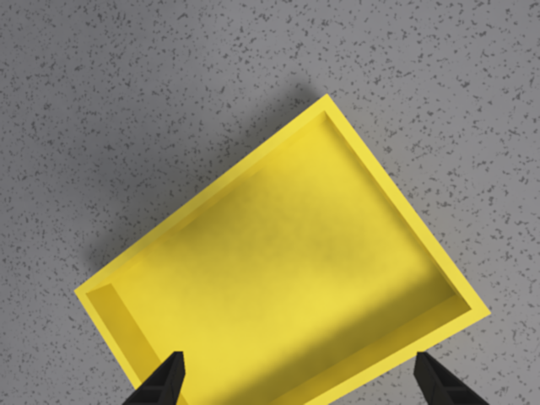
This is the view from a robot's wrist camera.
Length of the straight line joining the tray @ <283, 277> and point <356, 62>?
About 12.5 cm.
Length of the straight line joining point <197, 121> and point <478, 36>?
About 15.6 cm.
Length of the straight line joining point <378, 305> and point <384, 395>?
About 5.1 cm.
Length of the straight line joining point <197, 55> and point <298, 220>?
About 11.5 cm.
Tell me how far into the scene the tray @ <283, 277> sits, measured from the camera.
About 19.3 cm.
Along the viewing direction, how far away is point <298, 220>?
About 19.0 cm.
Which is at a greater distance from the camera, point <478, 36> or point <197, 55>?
Point <197, 55>.
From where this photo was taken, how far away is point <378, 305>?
About 18.3 cm.
